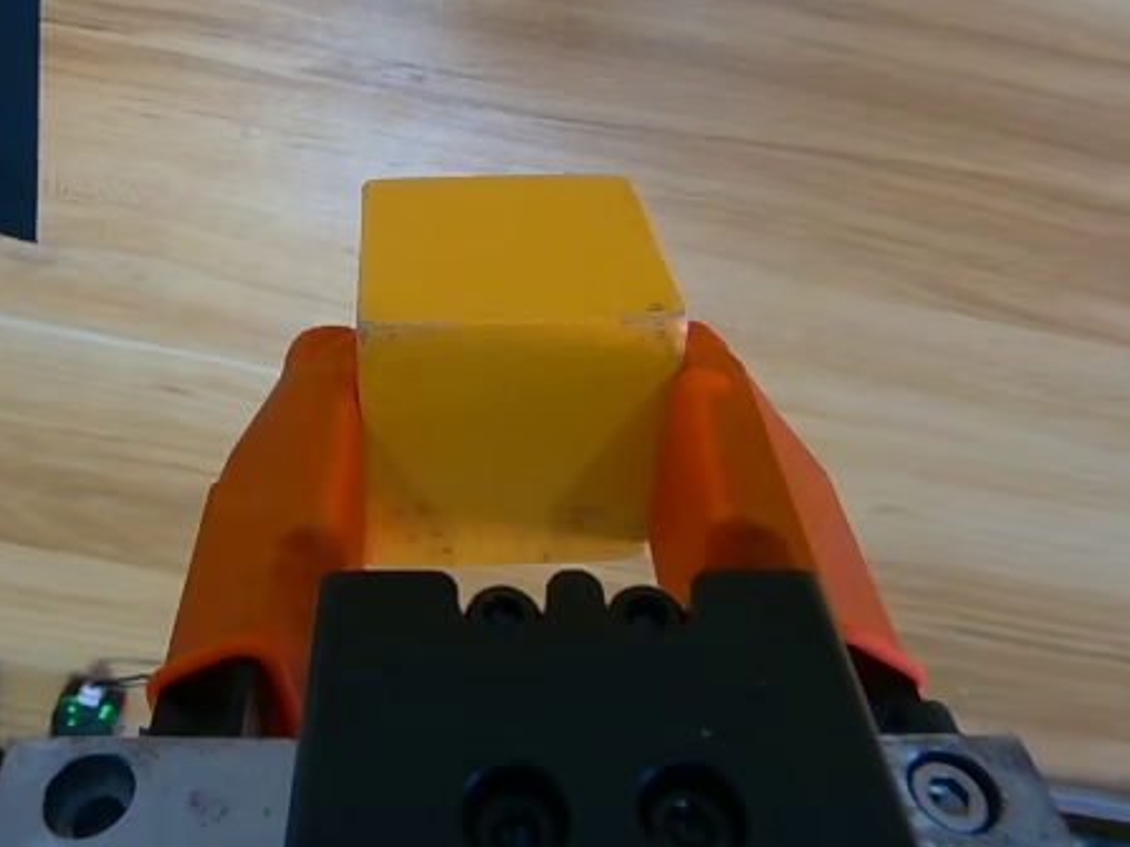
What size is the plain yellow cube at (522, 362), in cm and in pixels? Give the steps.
Physical size ≈ 5.6 cm
Edge pixels: (522, 178), (522, 560)
Apparent size = 560 − 178 = 382 px
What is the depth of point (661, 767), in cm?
6.6
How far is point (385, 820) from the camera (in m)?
0.064
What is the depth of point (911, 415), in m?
0.311
